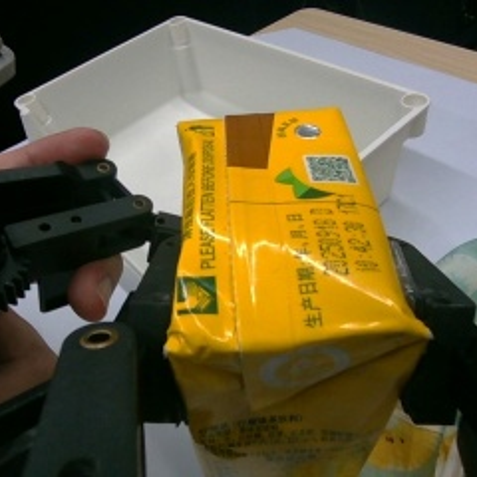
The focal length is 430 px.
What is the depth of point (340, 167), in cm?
8.4
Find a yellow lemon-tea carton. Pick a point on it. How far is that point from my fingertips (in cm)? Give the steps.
Where the fingertips would meet: at (280, 263), depth: about 11.2 cm
Yellow lemon-tea carton: at (297, 334), depth: about 6.1 cm
Ahead = object depth - fingertip depth = 6.1 - 11.2 = -5.1 cm
Right of the fingertips: about -0.2 cm
Down from the fingertips: about 0.7 cm
Straight-line distance = sqrt(ahead^2 + right^2 + down^2) = sqrt((-5.1)^2 + (-0.2)^2 + 0.7^2) = 5.2 cm
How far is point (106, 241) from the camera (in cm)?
14.7
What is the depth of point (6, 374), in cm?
14.9
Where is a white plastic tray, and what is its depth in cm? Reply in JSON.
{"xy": [191, 72], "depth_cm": 47.6}
